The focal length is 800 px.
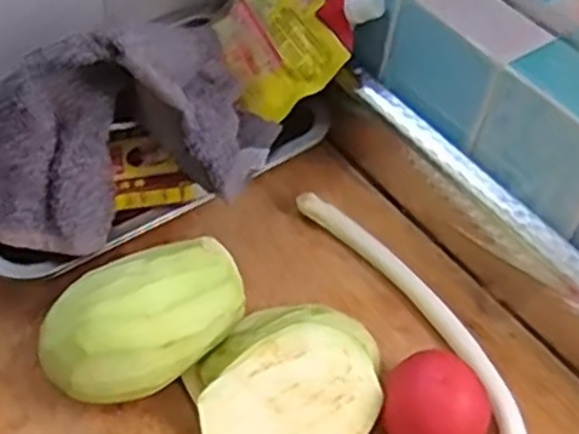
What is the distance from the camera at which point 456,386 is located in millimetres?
512

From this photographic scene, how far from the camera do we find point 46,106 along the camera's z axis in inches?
20.49

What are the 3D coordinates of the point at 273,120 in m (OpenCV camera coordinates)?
(-0.013, -0.077, 0.640)

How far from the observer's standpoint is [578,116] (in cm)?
52.8

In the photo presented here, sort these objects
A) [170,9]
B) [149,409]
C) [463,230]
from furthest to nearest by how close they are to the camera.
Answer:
[170,9], [463,230], [149,409]

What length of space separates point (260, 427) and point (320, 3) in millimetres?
333

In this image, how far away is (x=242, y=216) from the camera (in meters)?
0.656

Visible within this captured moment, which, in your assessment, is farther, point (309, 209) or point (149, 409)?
point (309, 209)

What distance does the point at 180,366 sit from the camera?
512mm

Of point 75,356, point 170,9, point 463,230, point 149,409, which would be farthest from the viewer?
point 170,9

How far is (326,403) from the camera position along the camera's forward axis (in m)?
0.518

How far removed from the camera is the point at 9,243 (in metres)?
0.544

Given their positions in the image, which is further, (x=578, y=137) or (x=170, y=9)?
(x=170, y=9)

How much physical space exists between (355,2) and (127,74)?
186 mm

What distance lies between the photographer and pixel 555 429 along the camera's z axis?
1.815ft

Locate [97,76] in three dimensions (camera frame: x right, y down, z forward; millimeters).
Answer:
(-127, -93, 529)

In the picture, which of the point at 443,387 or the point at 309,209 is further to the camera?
the point at 309,209

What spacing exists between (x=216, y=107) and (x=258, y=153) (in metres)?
0.060

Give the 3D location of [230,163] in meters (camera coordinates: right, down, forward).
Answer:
(-0.040, -0.037, 0.548)

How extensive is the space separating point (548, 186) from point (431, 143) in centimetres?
10.0

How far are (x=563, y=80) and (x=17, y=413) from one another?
1.407ft

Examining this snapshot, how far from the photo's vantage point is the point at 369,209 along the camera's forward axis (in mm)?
664

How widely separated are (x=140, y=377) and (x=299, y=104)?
0.864 feet
